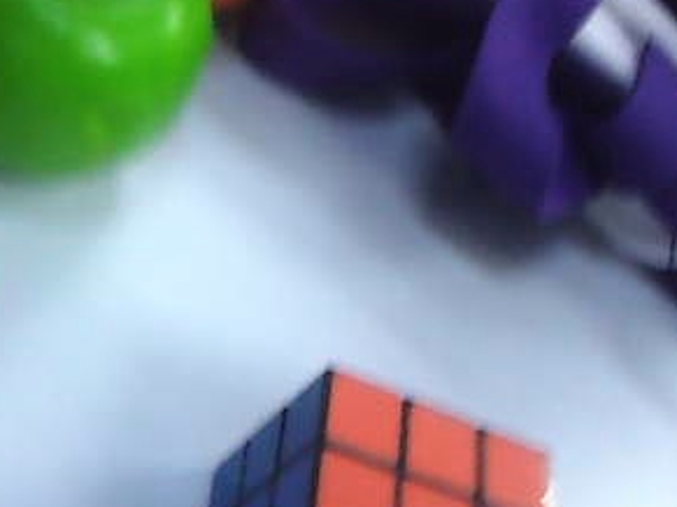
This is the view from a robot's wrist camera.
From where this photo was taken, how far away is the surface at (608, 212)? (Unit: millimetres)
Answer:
389
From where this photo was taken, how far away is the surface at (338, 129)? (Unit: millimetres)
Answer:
358
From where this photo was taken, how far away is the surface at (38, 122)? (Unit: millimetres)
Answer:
251
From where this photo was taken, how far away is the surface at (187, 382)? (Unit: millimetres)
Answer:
273
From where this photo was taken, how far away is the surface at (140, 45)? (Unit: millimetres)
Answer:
254
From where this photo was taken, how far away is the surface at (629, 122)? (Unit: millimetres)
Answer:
346
